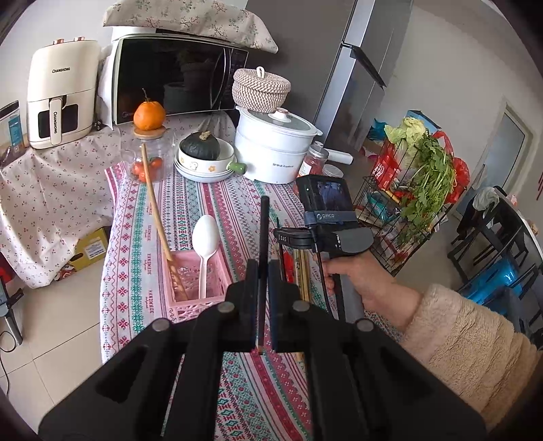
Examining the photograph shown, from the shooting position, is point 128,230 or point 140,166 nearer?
point 128,230

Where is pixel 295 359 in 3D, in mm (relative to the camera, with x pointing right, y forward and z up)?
(49, 256, -219)

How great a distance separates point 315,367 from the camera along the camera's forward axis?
1.98 inches

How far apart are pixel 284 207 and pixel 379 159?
0.354 metres

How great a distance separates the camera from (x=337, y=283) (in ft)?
0.837

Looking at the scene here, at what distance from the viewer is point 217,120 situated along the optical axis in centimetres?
74.0

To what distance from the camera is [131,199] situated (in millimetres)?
406

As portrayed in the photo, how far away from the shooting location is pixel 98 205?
0.530 m

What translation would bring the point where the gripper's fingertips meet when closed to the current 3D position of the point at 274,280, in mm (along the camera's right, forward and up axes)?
(6, -26, 0)

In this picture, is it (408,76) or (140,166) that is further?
(408,76)

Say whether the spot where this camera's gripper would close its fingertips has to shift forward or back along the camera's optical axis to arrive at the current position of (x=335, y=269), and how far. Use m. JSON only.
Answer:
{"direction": "forward", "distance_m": 0.109}

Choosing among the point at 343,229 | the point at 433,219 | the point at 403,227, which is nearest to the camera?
the point at 343,229

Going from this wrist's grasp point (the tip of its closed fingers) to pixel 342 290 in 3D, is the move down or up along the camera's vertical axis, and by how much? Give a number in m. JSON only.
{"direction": "down", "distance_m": 0.066}

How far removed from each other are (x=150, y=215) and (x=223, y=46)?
0.550 m

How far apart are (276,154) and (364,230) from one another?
13.05 inches

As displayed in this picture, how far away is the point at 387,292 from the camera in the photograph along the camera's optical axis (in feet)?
0.714

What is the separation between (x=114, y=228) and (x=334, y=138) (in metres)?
0.828

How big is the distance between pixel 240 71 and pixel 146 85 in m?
0.263

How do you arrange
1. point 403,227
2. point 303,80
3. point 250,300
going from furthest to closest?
point 303,80
point 403,227
point 250,300

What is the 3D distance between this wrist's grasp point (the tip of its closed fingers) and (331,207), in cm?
17.2

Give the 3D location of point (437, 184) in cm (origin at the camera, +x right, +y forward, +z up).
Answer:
(41.3, 35.8, 6.8)

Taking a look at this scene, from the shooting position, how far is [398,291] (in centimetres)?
21.2

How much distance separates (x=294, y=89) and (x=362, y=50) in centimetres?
32.2

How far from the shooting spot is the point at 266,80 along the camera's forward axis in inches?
18.43

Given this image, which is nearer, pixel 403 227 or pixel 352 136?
pixel 403 227

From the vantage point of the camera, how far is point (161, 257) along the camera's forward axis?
0.331m

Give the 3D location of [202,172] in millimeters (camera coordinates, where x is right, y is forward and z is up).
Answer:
(-144, 486, 100)
